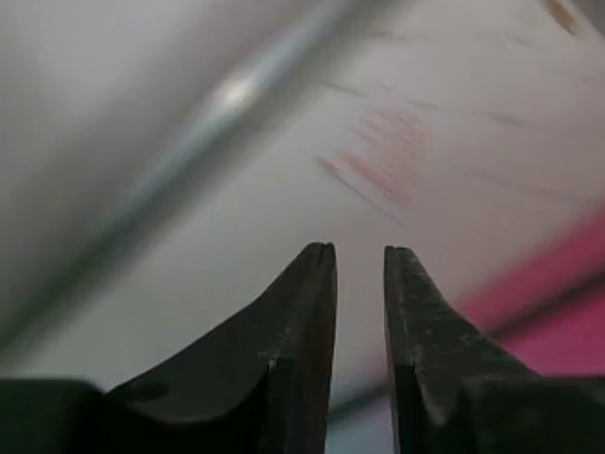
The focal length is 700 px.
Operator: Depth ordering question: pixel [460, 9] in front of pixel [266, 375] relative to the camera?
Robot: No.
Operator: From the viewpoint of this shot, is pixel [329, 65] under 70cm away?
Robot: Yes.
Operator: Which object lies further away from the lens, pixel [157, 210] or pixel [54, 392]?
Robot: Pixel [157, 210].
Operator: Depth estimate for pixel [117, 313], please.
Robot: 33.9cm.
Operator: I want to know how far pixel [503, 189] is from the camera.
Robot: 35.7cm.
